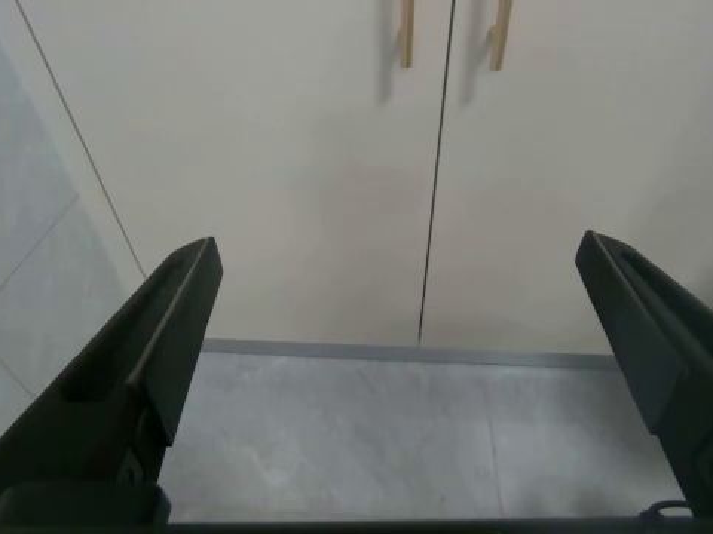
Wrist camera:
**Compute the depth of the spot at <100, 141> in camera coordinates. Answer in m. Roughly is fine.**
0.57 meters

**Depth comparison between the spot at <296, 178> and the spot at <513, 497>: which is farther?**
The spot at <513, 497>

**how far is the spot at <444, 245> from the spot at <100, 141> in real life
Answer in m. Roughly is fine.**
0.44 meters

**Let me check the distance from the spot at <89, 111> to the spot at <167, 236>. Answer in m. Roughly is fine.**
0.18 meters

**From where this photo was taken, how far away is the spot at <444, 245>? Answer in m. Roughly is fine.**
0.63 meters

